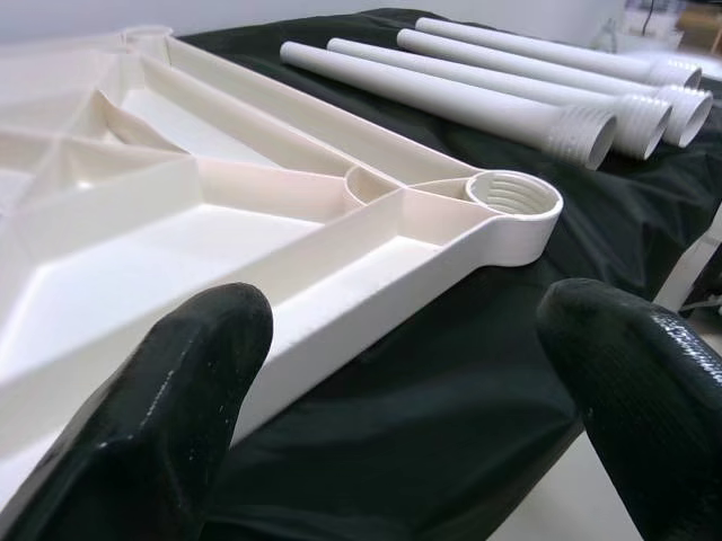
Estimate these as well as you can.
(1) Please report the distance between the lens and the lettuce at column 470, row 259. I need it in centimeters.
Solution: no lettuce in view
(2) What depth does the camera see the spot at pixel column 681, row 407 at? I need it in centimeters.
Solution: 6.1
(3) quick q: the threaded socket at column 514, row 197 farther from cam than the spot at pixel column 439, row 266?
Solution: yes
